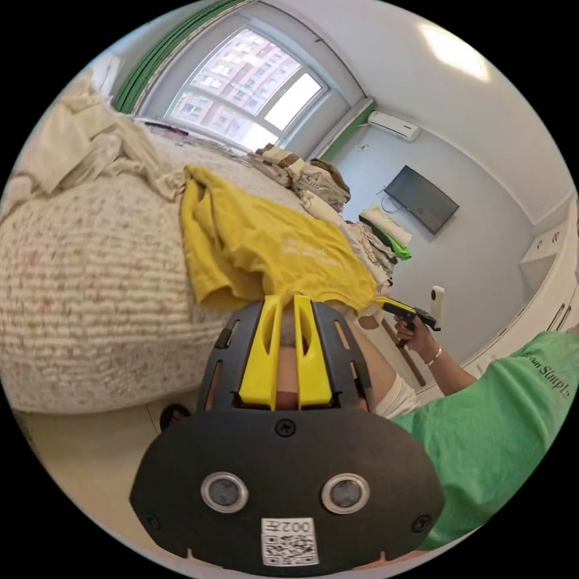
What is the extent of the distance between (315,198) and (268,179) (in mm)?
348

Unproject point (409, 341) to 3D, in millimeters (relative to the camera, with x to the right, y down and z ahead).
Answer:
(327, 126, 399)

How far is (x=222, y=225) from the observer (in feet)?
0.608

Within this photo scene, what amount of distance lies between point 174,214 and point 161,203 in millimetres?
31

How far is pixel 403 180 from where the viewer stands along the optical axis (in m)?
1.802

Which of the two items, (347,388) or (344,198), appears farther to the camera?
(344,198)

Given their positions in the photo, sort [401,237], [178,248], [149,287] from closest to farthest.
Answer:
[149,287]
[178,248]
[401,237]

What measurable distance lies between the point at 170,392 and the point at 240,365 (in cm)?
21.9

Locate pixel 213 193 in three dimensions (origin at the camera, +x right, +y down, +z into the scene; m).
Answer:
(-0.119, -0.154, 0.213)

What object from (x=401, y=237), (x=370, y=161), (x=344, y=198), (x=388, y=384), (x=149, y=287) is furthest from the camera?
(x=370, y=161)

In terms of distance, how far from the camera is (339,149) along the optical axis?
7.696 ft

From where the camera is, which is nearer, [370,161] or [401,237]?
[401,237]

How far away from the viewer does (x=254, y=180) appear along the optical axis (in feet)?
2.213

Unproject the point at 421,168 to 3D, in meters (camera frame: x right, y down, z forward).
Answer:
(1.906, -1.868, 1.632)

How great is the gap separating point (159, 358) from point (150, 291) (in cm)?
7.5

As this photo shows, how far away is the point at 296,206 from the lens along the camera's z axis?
765 mm

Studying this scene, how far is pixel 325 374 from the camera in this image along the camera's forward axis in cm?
6.9

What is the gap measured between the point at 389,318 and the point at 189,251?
2.744 m

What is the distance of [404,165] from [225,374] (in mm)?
3044

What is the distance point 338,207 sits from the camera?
115.6 centimetres

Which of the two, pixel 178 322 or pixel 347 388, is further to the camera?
pixel 178 322

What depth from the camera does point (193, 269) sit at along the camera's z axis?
0.152 m

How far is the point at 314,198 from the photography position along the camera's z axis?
83.3 cm
